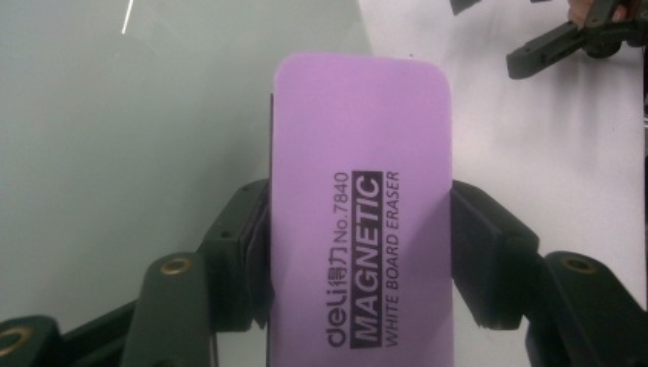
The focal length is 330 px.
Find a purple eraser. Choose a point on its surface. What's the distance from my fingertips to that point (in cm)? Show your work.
Where the fingertips would meet: at (354, 202), depth ≈ 11.2 cm
Purple eraser: at (361, 179), depth ≈ 7.8 cm
Ahead = object depth - fingertip depth = 7.8 - 11.2 = -3.4 cm
Right of the fingertips ≈ -0.2 cm
Down from the fingertips ≈ -0.7 cm
Total distance = √(ahead² + right² + down²) = √((-3.4)² + (-0.2)² + (-0.7)²) = 3.5 cm
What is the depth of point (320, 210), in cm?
7.6
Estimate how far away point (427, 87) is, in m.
0.084
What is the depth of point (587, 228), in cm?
21.9
